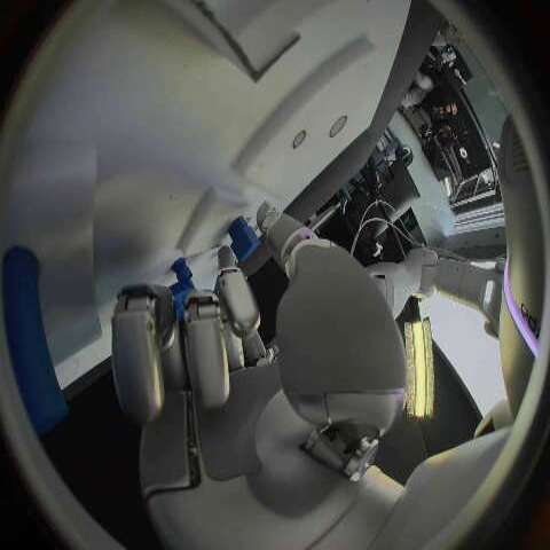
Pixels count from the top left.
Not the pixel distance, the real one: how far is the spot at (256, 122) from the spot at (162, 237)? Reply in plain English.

They're about 7.4cm apart.

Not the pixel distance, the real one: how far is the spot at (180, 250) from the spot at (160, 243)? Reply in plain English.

They're about 2.6cm apart.

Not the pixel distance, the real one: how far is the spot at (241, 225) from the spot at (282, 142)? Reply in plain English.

They're about 6.3cm apart.

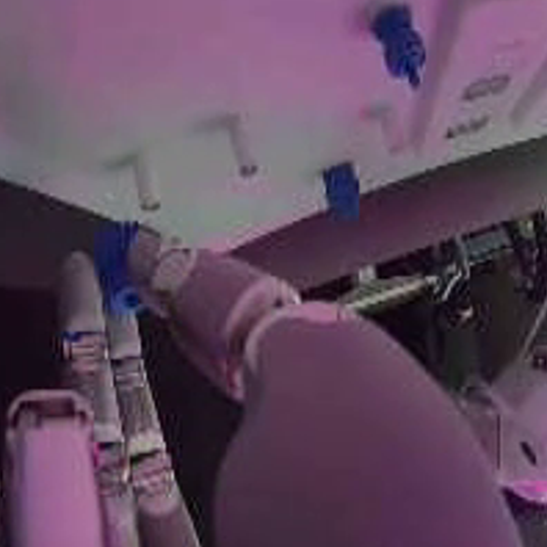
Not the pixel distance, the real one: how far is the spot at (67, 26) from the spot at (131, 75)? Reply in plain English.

They're about 2.8cm apart.

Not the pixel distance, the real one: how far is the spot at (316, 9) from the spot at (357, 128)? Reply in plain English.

They're about 8.4cm apart.

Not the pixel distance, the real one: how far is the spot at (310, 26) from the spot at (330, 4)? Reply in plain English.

They're about 1.0cm apart.

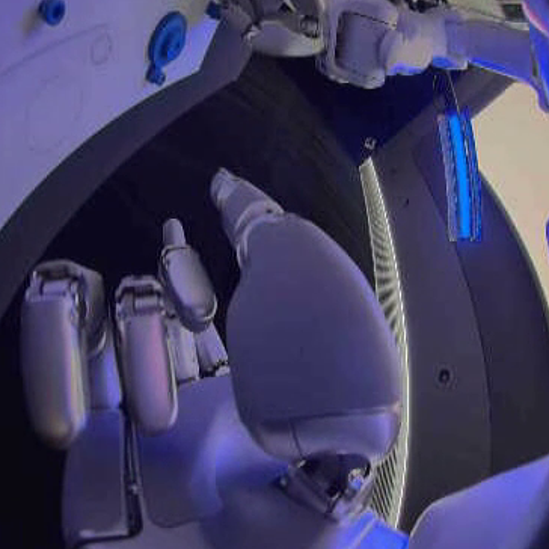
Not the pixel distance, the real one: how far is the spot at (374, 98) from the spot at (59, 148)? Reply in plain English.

They're about 312.6cm apart.

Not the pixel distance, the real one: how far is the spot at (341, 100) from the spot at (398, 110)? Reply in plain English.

They're about 84.3cm apart.

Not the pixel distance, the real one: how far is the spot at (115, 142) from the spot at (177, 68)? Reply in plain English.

They're about 13.7cm apart.

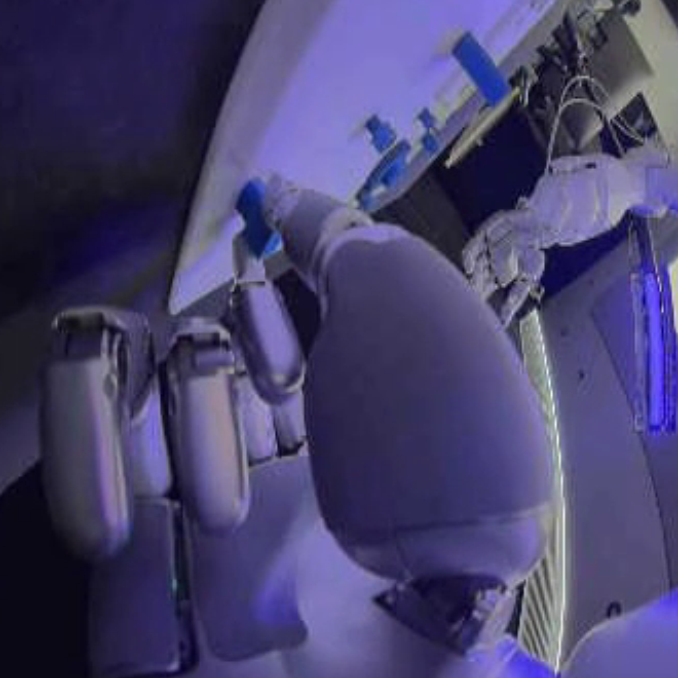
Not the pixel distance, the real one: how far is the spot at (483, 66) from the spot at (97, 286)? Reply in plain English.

They're about 20.9cm apart.

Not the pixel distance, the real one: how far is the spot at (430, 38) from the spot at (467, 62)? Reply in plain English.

They're about 4.2cm apart.

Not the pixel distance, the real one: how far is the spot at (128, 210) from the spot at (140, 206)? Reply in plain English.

They're about 0.5cm apart.

